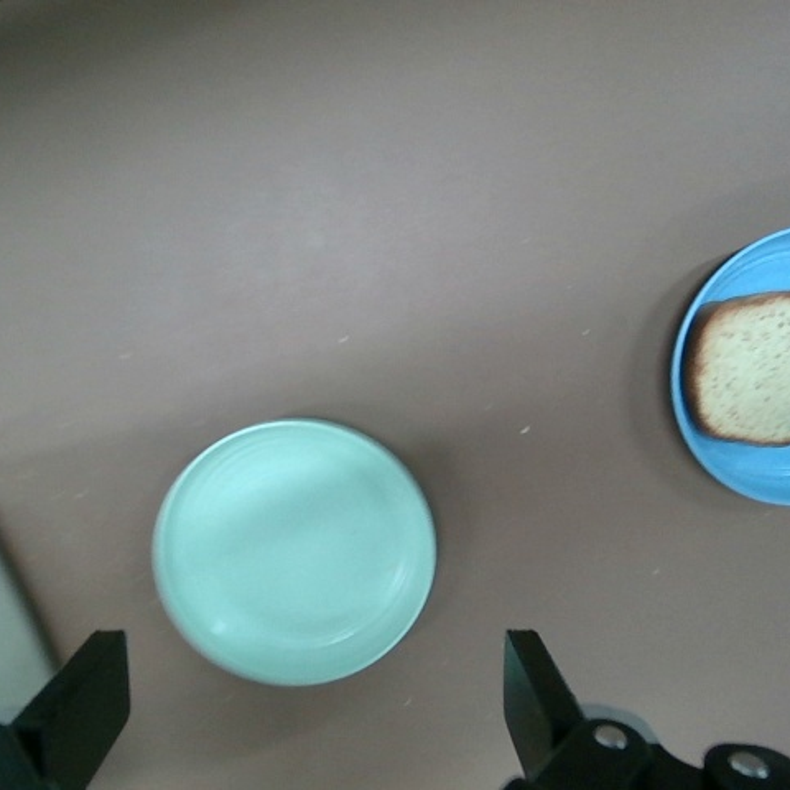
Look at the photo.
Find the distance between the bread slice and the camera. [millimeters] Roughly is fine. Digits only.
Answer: 441
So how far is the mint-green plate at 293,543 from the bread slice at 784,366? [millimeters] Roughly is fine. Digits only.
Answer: 370
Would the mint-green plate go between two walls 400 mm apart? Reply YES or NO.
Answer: YES
